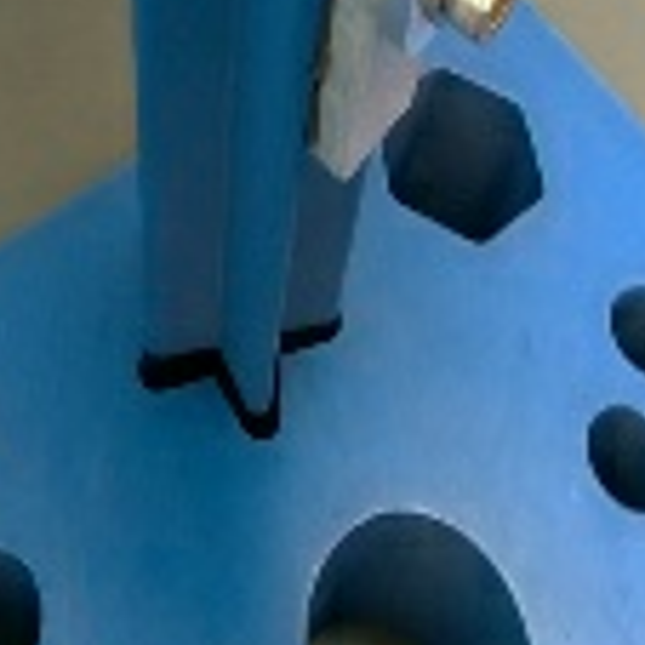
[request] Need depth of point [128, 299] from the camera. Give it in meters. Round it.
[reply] around 0.20m
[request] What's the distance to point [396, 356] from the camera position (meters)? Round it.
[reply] around 0.20m
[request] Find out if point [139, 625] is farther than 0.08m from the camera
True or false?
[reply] true
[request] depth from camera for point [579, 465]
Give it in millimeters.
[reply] around 200mm
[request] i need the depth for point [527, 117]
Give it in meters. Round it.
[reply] around 0.24m
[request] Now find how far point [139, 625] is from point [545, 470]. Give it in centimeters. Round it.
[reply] around 9cm
